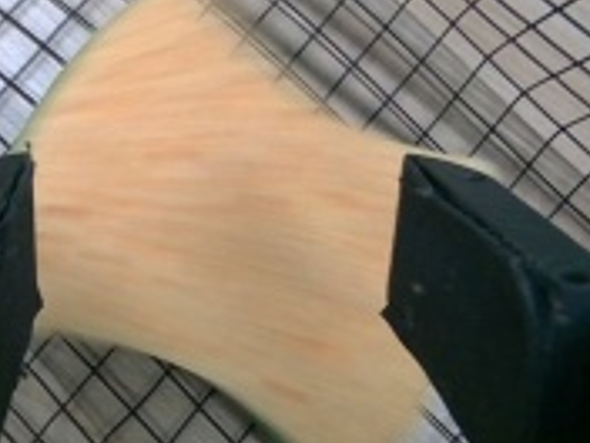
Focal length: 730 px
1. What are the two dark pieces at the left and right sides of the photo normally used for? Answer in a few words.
Gripping and holding objects
2. is the spot at pixel x=212, y=387 behind the orange sponge @ x=216, y=246 depth-wise
yep
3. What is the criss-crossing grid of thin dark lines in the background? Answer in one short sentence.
It is a wire mesh.
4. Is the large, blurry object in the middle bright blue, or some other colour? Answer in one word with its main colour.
Beige
